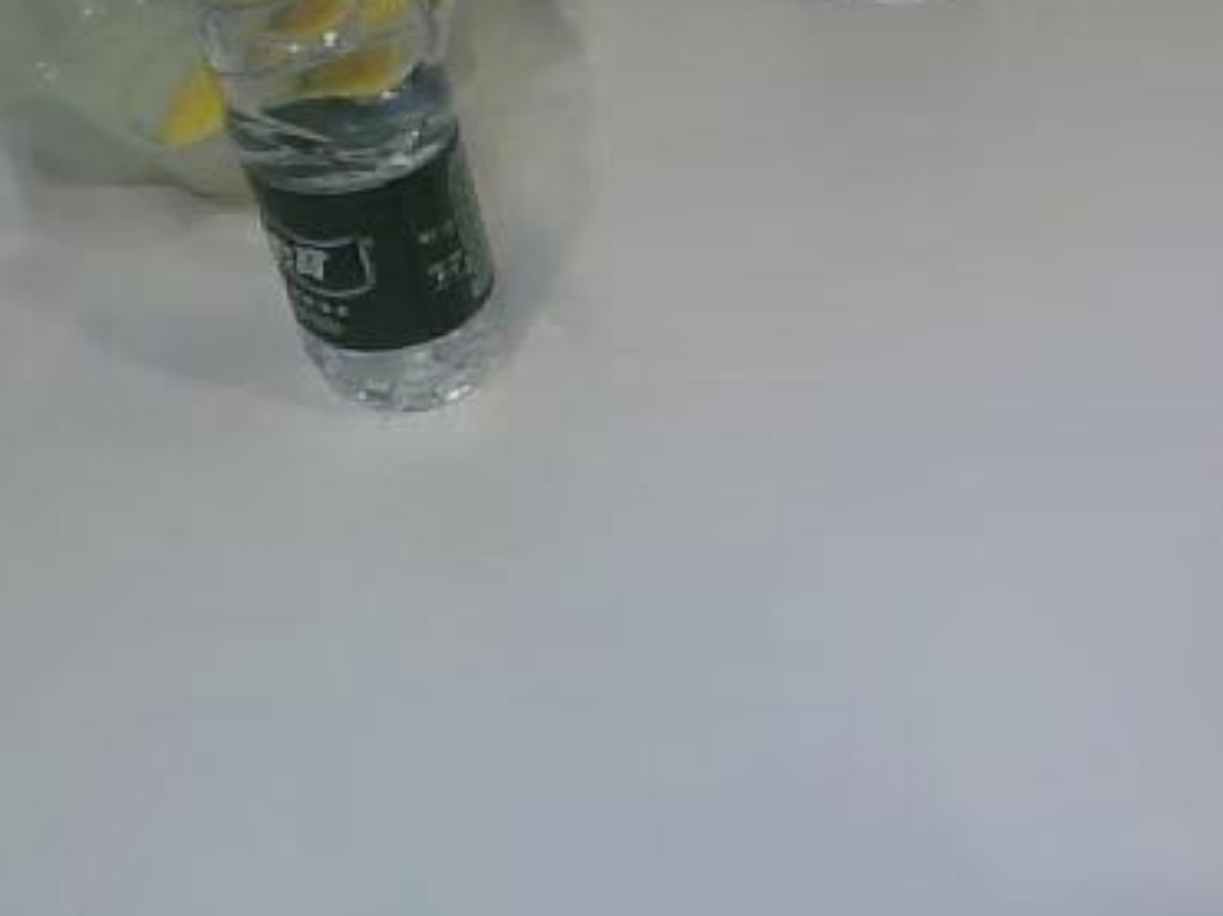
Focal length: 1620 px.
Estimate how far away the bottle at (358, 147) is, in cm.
42.4
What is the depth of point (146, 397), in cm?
49.8
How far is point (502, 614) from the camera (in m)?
0.443
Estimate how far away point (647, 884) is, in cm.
39.0
